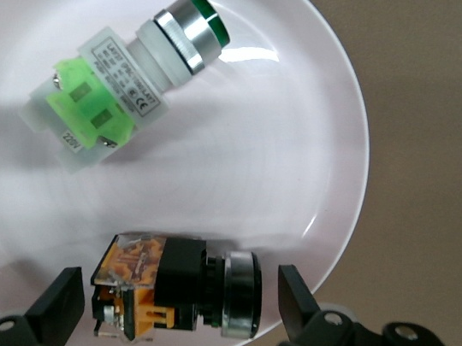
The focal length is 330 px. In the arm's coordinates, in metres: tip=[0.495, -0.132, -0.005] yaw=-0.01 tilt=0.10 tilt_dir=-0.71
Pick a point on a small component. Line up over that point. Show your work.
Small component: at (153, 282)
Where the gripper would land: (180, 272)
Offset right in the picture ≈ -0.010 m
Offset up in the picture ≈ 0.014 m (measured parallel to the ground, though from here the point appears below the landing spot)
Picture right, in the arm's axes = (cos(yaw), sin(yaw)) = (cos(-0.01), sin(-0.01)) = (1.000, -0.010)
Picture up, in the arm's axes = (-sin(yaw), cos(yaw)) = (0.010, 1.000)
Move = offset right · picture right + offset up · picture up = -0.010 · (1.000, -0.010) + 0.014 · (0.010, 1.000) = (-0.010, 0.014) m
New position = tip + move = (0.495, -0.132) + (-0.010, 0.014) = (0.485, -0.118) m
Distance to move = √((-0.010)² + 0.014²) = 0.017 m
Lined up to begin with (within 0.02 m)? 0.017 < 0.02, so yes
